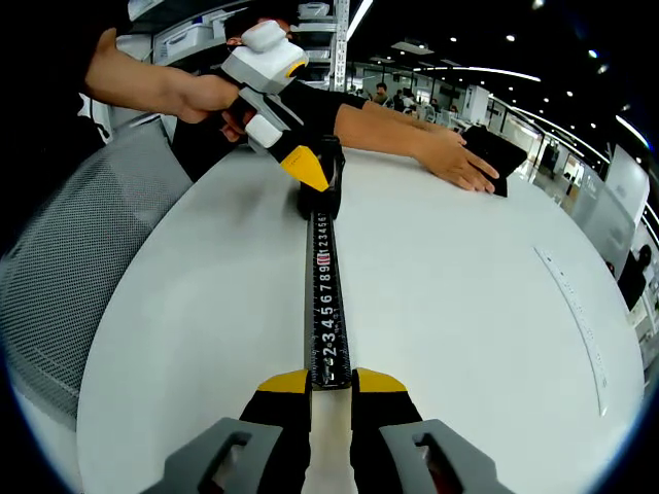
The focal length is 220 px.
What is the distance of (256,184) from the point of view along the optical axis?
31.9 centimetres

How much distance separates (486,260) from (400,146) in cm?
26.9

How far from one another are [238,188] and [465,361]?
362 mm

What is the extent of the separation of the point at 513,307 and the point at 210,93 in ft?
1.191

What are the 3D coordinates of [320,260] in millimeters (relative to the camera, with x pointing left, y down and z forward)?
(10, -1, 180)

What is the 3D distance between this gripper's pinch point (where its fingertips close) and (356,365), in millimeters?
15

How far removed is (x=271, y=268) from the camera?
0.620ft

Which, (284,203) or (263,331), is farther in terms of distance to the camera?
(284,203)

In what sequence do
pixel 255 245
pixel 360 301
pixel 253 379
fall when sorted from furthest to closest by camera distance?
pixel 255 245 > pixel 360 301 > pixel 253 379

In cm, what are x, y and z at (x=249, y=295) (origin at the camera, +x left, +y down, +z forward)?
(6.7, 2.8, 16.6)

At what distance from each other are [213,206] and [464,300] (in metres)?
0.327

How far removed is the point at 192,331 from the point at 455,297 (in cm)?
22.1

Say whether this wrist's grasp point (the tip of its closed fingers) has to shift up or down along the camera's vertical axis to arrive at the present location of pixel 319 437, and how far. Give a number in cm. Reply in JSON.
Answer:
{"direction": "down", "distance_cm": 4.2}

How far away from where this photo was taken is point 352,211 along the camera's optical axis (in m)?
0.255

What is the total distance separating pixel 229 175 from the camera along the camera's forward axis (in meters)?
0.351

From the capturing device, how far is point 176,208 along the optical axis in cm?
27.1

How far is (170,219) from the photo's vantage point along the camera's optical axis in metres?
0.248

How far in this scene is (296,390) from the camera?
80 millimetres

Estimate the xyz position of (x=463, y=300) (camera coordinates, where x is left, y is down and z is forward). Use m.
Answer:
(-0.116, 0.034, 0.167)

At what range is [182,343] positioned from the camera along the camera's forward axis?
0.130 meters

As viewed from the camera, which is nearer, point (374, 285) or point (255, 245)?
point (374, 285)

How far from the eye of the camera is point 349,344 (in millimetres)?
142

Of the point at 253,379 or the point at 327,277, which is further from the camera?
the point at 327,277

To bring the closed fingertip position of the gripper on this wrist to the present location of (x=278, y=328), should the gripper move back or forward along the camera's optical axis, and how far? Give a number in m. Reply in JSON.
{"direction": "forward", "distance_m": 0.023}

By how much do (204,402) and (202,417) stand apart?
1.1 cm

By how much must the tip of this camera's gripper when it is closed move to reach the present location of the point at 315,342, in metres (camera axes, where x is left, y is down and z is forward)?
(0.014, -0.014, -0.002)

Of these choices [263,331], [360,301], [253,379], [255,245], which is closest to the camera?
[253,379]
